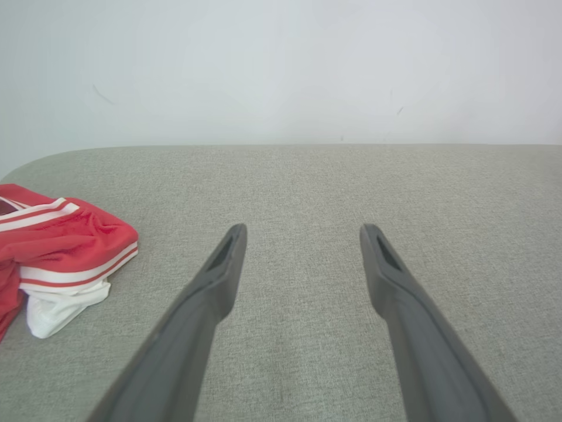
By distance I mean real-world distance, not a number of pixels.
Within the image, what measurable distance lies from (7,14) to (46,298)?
46.8 cm

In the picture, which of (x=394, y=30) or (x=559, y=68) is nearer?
(x=394, y=30)

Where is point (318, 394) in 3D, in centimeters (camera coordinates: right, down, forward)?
(2.4, 12.1, 18.9)

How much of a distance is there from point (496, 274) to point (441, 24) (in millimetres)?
467

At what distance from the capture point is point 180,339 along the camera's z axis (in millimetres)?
69

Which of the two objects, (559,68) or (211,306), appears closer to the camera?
(211,306)

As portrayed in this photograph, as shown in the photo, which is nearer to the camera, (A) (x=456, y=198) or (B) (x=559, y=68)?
(A) (x=456, y=198)

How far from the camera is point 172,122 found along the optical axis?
55.0 cm

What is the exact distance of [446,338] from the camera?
61mm

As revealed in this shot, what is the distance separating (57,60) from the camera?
1.506 ft

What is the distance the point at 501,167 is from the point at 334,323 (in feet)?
1.270

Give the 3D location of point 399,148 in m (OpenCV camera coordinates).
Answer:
(0.193, -0.102, 0.454)

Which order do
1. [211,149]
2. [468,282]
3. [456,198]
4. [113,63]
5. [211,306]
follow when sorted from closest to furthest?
[211,306], [468,282], [456,198], [211,149], [113,63]

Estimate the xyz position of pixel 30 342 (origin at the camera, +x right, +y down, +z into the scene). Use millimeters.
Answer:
(-176, 93, 206)

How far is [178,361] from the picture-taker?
0.213 ft

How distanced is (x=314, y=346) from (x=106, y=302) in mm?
162

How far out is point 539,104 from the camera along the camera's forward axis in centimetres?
61.4

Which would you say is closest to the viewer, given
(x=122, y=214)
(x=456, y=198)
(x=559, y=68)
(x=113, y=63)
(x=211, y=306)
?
(x=211, y=306)

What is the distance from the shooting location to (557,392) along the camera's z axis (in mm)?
193

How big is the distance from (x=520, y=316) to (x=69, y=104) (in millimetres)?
696

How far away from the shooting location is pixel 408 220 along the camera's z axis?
0.301 meters

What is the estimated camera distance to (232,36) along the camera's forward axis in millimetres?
465

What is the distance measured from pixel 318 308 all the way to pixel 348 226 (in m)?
0.095
